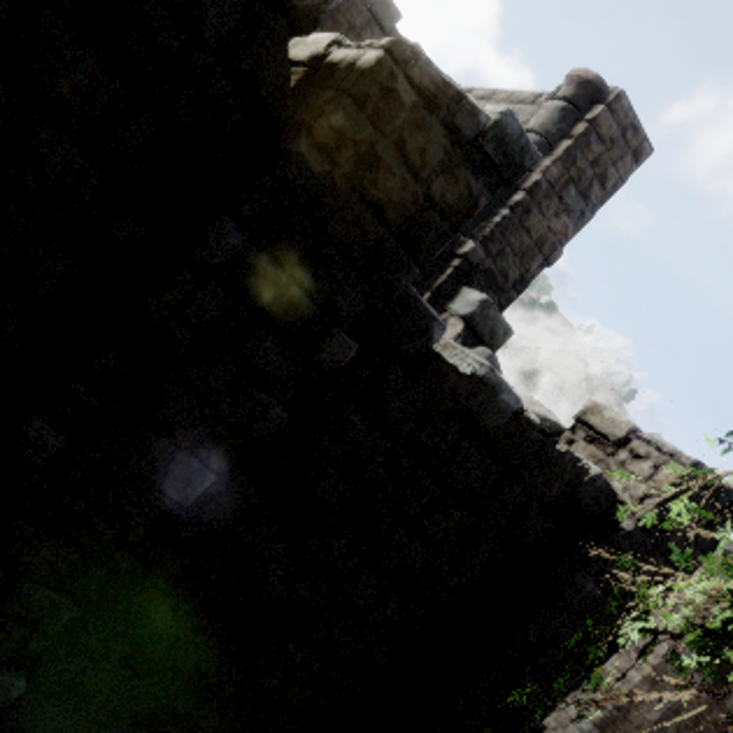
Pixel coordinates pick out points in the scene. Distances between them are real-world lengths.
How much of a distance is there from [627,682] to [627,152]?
13367 millimetres

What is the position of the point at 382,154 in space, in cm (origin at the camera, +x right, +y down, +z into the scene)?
(8, -132, 470)

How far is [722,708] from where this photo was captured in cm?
2077

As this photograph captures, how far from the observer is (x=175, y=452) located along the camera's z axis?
15.9 ft

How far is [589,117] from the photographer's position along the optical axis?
11491 mm

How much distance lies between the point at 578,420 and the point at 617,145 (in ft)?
17.7

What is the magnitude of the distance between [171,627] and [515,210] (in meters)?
7.98

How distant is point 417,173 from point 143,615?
3.90 metres

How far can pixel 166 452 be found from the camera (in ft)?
15.8

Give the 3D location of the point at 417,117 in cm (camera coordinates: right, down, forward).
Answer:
(29, -154, 472)

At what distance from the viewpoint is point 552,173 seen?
11475mm

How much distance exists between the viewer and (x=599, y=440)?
816cm

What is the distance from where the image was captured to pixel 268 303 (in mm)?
4730

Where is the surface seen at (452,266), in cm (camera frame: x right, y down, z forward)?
(120, -148, 1134)

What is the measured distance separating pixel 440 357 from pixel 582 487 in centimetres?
229

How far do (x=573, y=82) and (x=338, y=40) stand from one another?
25.5 ft

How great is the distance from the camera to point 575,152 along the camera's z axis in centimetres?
1154

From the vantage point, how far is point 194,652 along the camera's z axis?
240 inches
